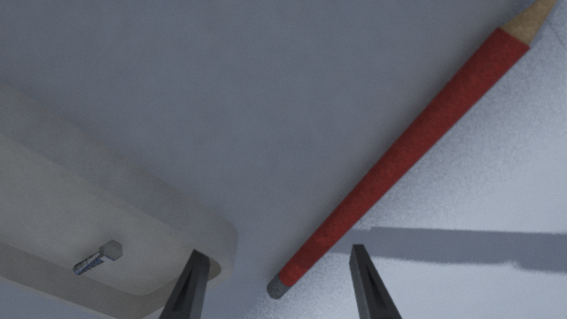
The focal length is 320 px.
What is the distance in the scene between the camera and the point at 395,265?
0.144m

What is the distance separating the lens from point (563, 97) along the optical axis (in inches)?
3.49

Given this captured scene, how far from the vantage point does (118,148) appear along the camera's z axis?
103 mm

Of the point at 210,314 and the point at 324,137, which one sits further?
the point at 210,314

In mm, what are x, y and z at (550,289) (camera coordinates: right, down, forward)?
(131, 64, 155)

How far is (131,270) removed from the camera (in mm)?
145

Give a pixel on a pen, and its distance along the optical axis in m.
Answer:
(419, 136), 0.088 m

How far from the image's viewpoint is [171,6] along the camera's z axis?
0.247ft

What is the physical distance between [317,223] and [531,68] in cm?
8.3

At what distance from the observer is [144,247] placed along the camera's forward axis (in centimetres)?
13.3

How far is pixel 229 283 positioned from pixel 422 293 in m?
0.098

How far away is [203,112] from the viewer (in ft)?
0.308

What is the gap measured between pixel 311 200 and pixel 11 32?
10.0 cm

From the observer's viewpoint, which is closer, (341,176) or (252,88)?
(252,88)

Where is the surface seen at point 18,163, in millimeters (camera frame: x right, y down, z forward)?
(-88, 1, 104)

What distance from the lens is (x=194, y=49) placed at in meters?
0.082

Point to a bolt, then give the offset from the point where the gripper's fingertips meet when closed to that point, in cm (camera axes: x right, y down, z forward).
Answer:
(104,254), offset (-6.9, 0.1, 0.2)

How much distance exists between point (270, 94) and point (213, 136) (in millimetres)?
23

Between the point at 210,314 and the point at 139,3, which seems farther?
the point at 210,314
